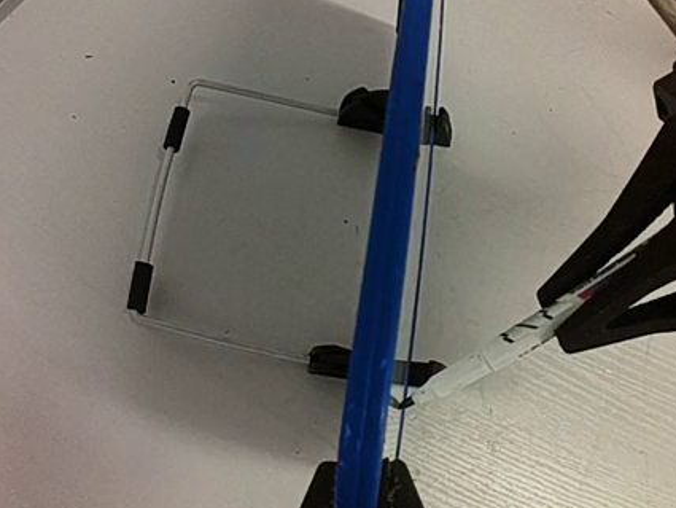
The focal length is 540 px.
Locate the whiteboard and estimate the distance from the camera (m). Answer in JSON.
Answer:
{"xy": [277, 222], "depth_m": 0.318}

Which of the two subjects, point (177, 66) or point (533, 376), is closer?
point (533, 376)

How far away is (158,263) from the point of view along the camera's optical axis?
302 mm

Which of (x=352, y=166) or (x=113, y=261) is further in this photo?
(x=352, y=166)

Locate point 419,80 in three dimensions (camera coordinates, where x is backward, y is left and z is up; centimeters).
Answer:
(-8.7, -1.4, 2.9)

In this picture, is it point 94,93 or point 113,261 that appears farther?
point 94,93

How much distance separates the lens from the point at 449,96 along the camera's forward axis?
0.365m

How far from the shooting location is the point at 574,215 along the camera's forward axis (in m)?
0.341

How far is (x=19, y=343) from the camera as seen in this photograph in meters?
0.275

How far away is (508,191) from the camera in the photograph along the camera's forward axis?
34.2 centimetres

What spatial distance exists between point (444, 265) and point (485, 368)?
147 mm

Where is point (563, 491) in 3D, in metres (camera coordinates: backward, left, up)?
(-0.276, -0.128, -0.140)

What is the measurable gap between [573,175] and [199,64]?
274 millimetres

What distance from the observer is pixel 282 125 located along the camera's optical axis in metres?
0.343

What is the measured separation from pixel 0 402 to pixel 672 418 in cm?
40.8

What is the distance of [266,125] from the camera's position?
1.120ft

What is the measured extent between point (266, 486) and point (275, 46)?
0.287 meters

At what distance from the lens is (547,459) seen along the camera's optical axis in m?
0.282
